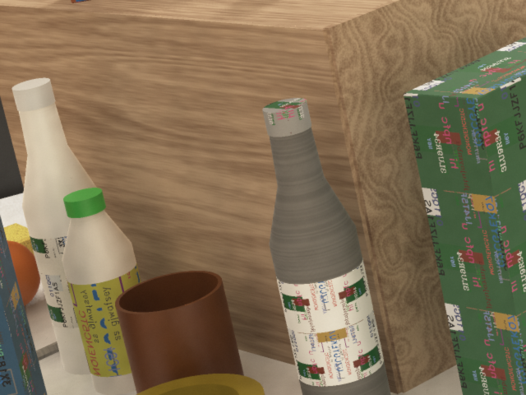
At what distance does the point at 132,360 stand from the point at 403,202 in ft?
0.74

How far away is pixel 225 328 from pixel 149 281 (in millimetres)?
77

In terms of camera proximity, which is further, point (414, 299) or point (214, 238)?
point (214, 238)

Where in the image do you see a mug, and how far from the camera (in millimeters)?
[177,330], 1472 millimeters

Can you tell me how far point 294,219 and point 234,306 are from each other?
23.6cm

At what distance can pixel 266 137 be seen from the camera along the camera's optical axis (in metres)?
1.49

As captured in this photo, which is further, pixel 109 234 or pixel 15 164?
pixel 15 164

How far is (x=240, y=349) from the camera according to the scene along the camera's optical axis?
1623mm

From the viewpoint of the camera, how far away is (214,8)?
5.048 ft

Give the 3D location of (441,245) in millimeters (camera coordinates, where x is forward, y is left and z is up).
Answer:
(1388, -119, -32)

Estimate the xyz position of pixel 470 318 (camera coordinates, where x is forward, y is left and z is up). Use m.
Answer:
(1.393, -0.138, -0.081)

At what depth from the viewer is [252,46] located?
1.47 meters

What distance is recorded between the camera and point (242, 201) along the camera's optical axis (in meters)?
1.55

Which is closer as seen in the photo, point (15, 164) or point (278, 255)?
point (278, 255)

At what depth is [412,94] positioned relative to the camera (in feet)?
4.45

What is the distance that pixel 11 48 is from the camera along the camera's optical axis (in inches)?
68.53

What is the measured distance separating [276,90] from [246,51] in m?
0.04

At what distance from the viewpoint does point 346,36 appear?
1.41 metres
